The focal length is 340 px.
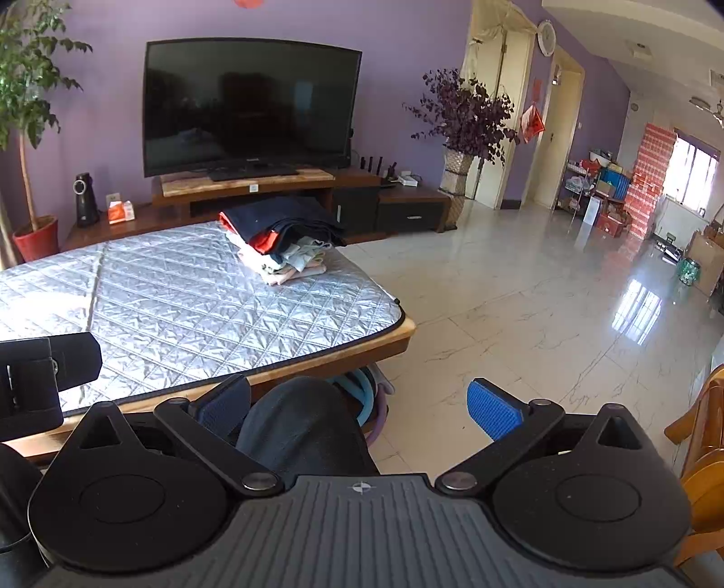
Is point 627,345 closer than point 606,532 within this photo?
No

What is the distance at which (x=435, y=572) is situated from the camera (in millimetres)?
36

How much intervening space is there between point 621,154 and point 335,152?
5065mm

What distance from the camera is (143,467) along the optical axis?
53 millimetres

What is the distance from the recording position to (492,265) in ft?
6.332

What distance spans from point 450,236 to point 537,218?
1621 millimetres

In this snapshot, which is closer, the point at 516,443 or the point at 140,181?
the point at 516,443

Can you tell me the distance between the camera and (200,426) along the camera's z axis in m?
0.075

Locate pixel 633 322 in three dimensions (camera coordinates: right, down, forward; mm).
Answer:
(1707, 119, 1630)

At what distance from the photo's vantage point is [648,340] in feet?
4.864

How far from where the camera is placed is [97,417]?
0.219 ft

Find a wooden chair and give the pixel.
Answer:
[702,457]

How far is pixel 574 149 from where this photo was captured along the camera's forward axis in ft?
11.059

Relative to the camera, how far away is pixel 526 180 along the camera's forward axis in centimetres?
315.6

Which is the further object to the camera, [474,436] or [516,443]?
[474,436]

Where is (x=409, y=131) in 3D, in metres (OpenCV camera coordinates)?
(0.320, -1.173, 2.084)

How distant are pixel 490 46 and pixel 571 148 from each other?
5.995ft

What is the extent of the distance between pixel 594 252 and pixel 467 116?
6.294ft
